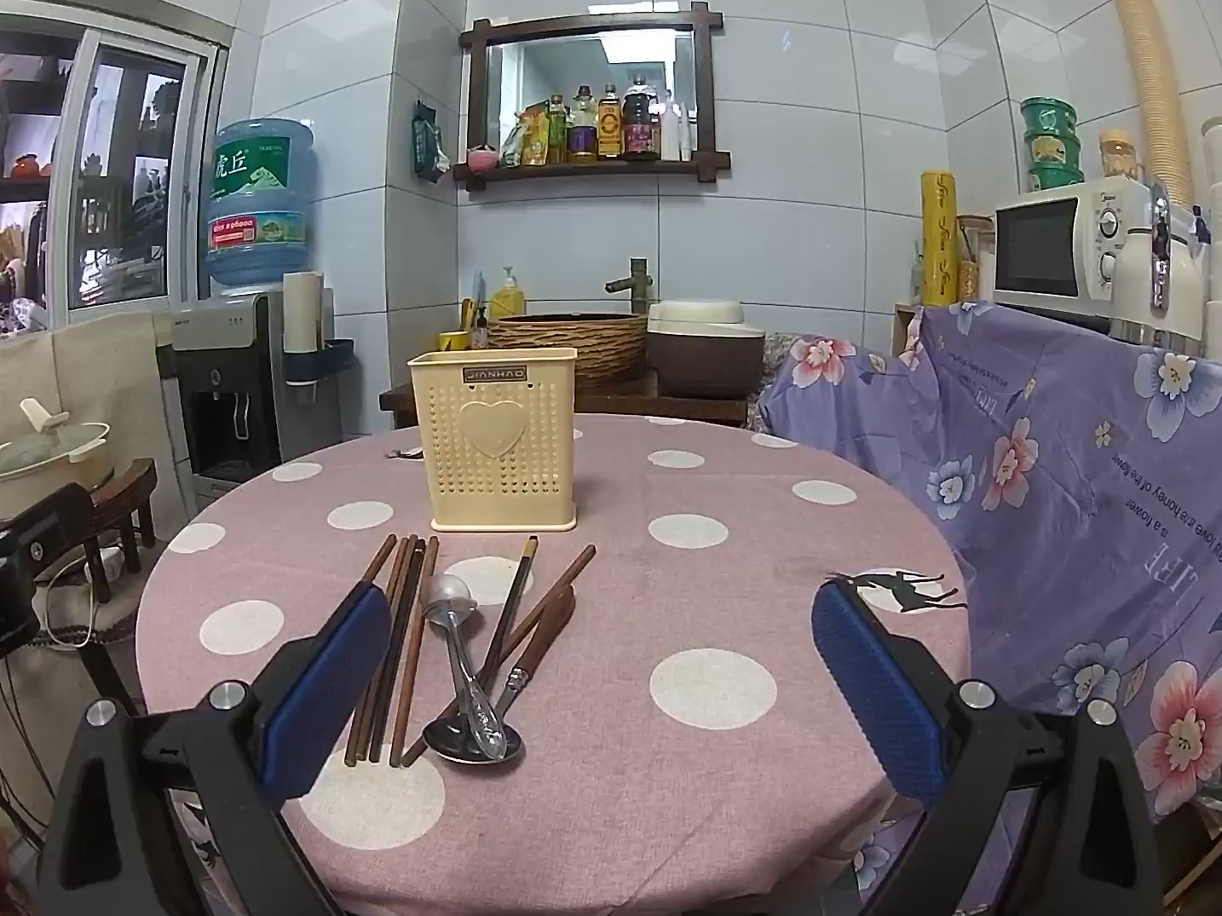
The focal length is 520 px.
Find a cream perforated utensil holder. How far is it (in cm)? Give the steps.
Position in the image: (500, 439)
Edge pixels: (422, 440), (573, 440)
Size in the image = 573 - 422 = 151 px
True size ≈ 13.2 cm
Depth = focal length × true size / size in the image = 520 × 13.2 / 151 = 45.5 cm
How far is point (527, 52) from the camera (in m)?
1.27
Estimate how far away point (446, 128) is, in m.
1.28
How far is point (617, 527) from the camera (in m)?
0.47
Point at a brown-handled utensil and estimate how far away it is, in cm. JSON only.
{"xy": [545, 639], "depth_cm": 30.5}
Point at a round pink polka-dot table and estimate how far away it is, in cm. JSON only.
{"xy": [754, 567], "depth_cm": 39.5}
